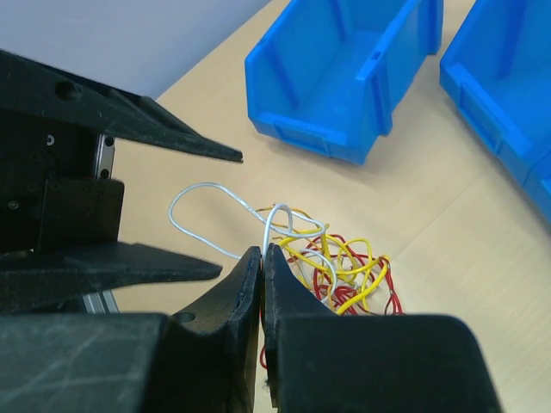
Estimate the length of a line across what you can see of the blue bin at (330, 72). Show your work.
True span: about 19.4 cm
Edge pixels: (246, 82), (411, 82)
Span in the image = 411 - 246 = 165 px
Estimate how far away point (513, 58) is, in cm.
34.5
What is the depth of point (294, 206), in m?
0.397
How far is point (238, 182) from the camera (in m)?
0.446
